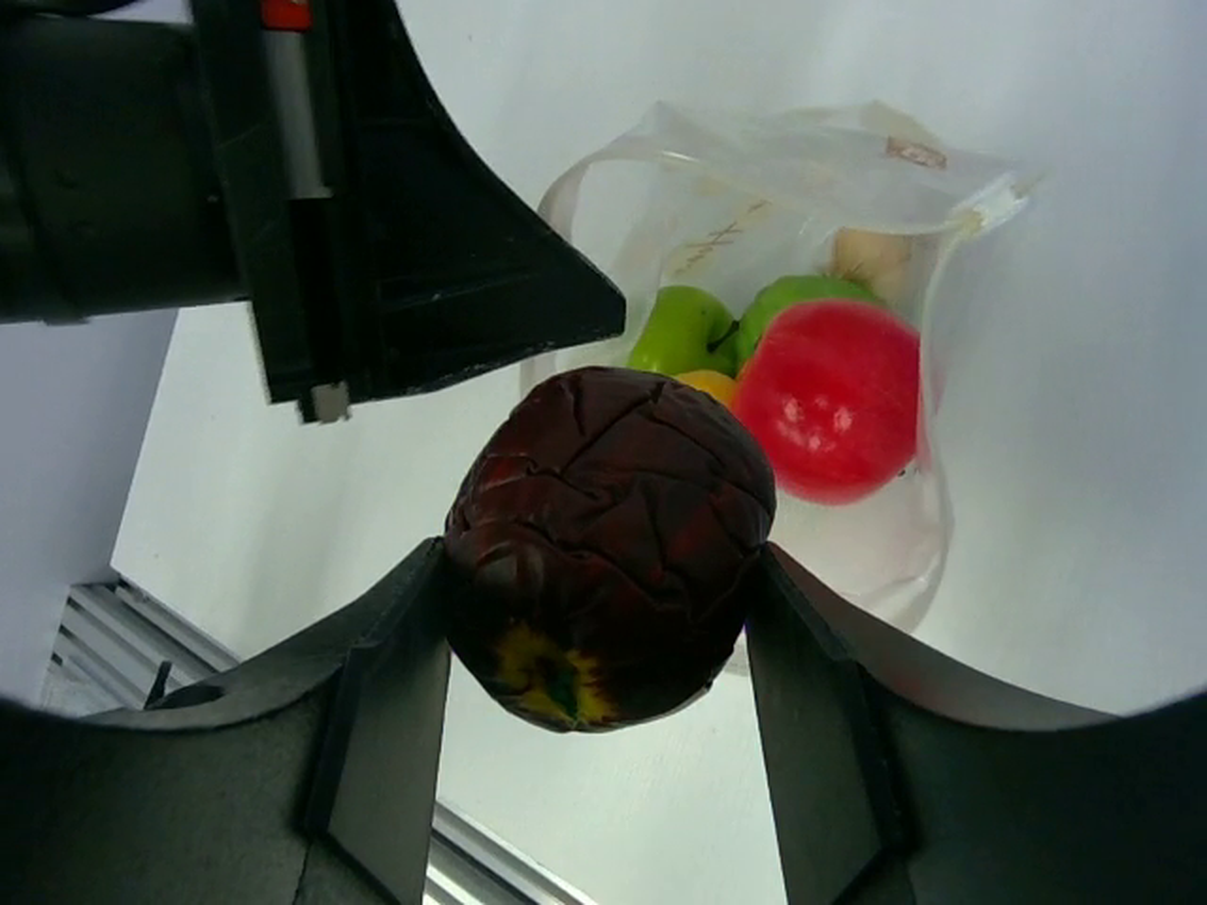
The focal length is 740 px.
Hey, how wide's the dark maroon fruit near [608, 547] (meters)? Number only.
0.054
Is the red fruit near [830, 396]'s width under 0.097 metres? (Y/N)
Y
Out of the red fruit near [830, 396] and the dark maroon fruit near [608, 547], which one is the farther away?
red fruit
